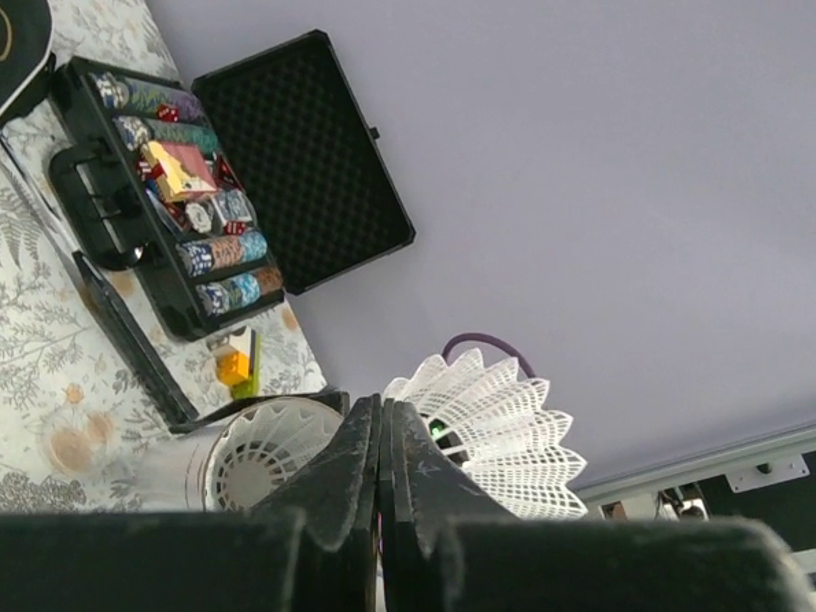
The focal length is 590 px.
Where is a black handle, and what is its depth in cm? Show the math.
Location: (113, 257)
Endpoints: (70, 146), (121, 269)
Apparent size = sqrt((121 - 70)^2 + (269 - 146)^2) = 133 px
True size: about 13.8 cm
Distance from the camera = focal length * true size / apparent size = 590 * 13.8 / 133 = 61.2 cm
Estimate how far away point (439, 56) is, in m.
0.834
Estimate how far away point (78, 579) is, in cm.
3.1
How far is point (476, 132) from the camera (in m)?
0.846
